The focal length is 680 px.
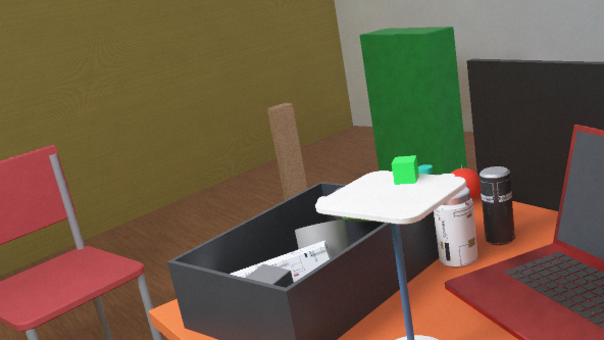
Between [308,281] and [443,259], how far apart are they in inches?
12.43

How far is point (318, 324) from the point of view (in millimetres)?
962

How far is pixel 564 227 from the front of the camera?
1120 millimetres

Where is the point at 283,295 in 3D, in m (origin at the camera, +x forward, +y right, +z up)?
(0.915, -0.025, -0.169)

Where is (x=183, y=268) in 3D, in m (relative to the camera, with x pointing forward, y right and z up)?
(1.058, -0.183, -0.151)

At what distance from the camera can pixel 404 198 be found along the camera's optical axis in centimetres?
81.1

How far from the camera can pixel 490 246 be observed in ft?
3.948

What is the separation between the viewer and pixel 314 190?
131.9cm

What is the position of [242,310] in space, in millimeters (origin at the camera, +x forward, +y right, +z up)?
(990, -87, -205)

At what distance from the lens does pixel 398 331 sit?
38.83 inches

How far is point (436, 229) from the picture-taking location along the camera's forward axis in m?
1.152

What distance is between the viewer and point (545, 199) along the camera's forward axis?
1473mm

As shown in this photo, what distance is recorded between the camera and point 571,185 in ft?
3.635

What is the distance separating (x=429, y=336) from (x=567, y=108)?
64.5 cm
